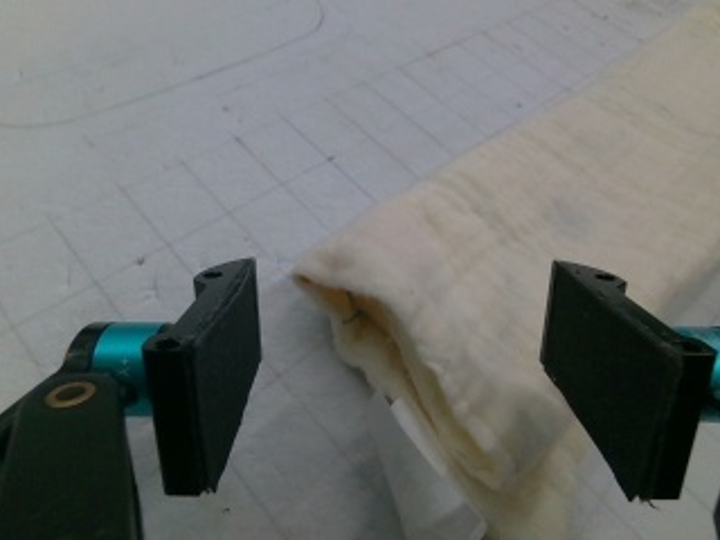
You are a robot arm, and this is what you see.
Work out which of the spot at pixel (x=538, y=428) and the spot at pixel (x=226, y=79) is closer to the camera. -> spot at pixel (x=538, y=428)
Work out which of the spot at pixel (x=412, y=55) and the spot at pixel (x=271, y=122) is closer to the camera. -> spot at pixel (x=271, y=122)
Work out which of the spot at pixel (x=91, y=79) and the spot at pixel (x=417, y=84) is closer to the camera. -> spot at pixel (x=91, y=79)
